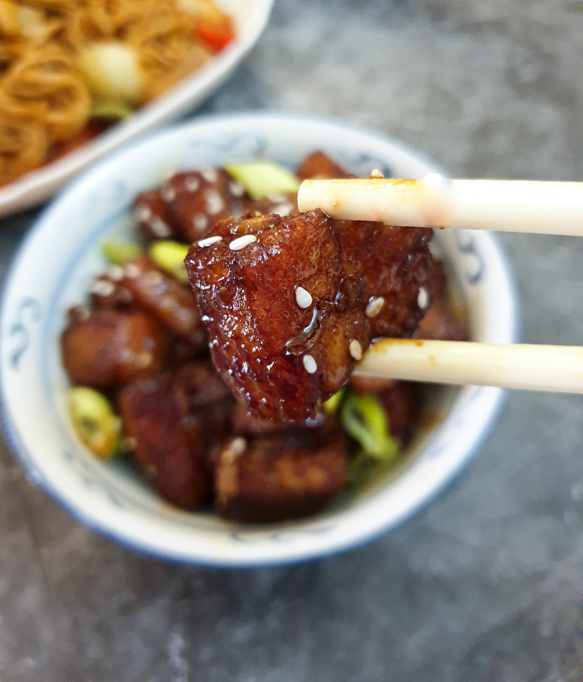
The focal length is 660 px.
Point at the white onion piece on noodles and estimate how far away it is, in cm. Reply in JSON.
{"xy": [112, 70], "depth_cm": 17.4}
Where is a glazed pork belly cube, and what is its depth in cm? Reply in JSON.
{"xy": [303, 302], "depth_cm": 8.4}
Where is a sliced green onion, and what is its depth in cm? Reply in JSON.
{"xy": [264, 178], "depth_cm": 13.8}
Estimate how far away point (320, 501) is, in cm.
11.7
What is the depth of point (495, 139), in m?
0.18
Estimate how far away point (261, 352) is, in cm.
8.6
